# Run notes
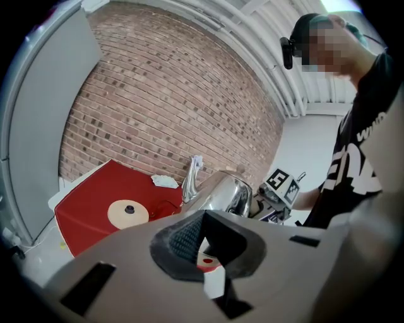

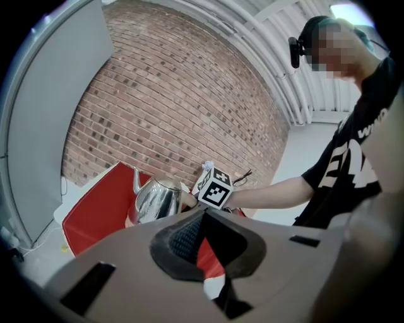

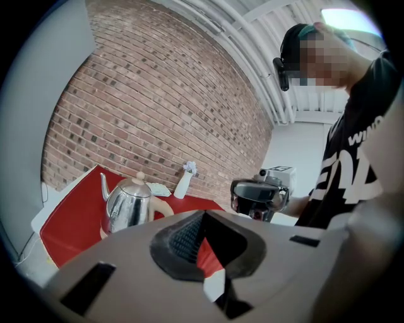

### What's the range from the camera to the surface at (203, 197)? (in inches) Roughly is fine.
43 in

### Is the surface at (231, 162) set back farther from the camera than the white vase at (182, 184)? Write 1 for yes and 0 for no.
1

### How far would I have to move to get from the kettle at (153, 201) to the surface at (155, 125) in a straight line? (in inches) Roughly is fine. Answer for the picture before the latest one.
25 in

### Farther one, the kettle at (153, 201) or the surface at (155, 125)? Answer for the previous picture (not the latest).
the surface at (155, 125)

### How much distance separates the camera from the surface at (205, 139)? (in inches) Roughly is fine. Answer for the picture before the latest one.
34 in

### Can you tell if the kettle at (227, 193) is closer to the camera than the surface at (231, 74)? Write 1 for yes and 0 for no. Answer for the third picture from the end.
1

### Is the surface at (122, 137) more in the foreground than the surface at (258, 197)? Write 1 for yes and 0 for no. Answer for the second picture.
0

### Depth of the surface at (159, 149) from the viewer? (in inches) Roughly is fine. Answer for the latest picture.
29 in

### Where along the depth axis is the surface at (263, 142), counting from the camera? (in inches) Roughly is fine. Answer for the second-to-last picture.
49 in

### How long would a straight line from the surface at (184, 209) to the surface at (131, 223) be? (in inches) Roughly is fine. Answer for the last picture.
19 in

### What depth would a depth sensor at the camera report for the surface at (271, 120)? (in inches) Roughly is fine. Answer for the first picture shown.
54 in

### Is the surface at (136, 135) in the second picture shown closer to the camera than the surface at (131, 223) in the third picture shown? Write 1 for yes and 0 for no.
0

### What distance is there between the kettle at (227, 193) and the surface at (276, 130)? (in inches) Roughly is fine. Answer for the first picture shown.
78 in

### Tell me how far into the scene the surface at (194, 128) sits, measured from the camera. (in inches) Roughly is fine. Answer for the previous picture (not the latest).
31 in

